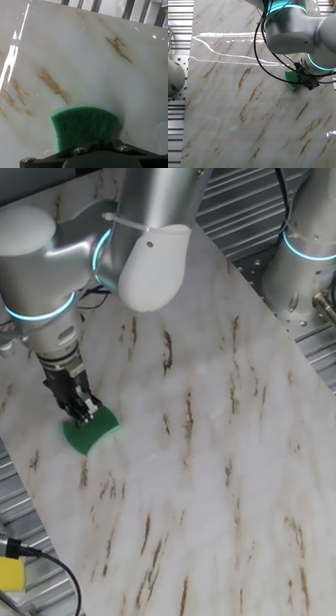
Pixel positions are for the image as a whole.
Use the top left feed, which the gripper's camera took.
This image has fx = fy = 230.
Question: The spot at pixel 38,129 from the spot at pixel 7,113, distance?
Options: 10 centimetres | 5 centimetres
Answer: 5 centimetres

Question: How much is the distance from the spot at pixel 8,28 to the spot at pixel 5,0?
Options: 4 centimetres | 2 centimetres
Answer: 4 centimetres

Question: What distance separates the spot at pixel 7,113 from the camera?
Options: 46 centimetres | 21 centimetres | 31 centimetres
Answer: 31 centimetres

